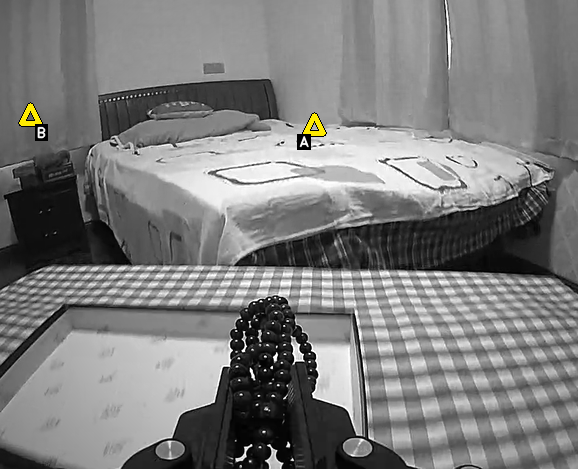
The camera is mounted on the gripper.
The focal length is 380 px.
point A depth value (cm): 263
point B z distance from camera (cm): 188
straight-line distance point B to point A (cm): 194
